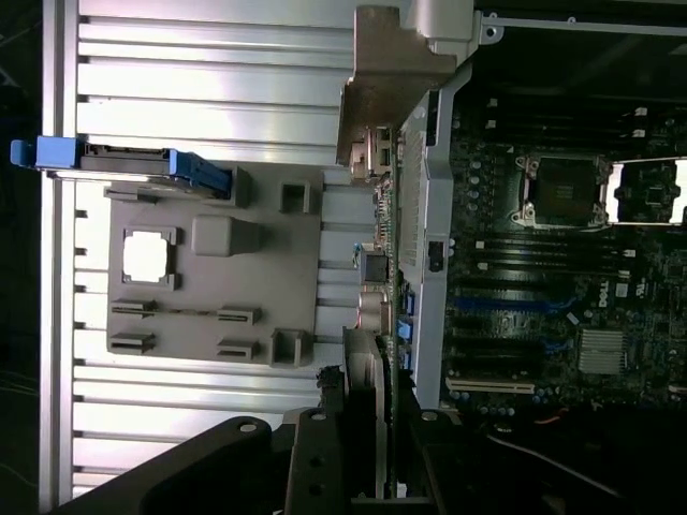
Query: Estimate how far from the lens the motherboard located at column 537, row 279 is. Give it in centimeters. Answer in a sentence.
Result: The z-distance from the camera to the motherboard located at column 537, row 279 is 42.2cm.
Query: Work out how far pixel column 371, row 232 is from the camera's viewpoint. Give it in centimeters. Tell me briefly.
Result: The depth of pixel column 371, row 232 is 44.1cm.
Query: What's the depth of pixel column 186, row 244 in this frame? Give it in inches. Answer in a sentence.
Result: From the viewpoint of this photo, pixel column 186, row 244 is 17.2in away.
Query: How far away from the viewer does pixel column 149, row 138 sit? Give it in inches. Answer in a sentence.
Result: Along the camera's viewing axis, pixel column 149, row 138 is 17.3in out.
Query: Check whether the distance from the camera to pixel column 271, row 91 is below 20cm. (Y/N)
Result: N
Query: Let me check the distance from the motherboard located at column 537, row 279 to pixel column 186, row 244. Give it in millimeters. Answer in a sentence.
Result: The straight-line distance between the motherboard located at column 537, row 279 and pixel column 186, row 244 is 360mm.
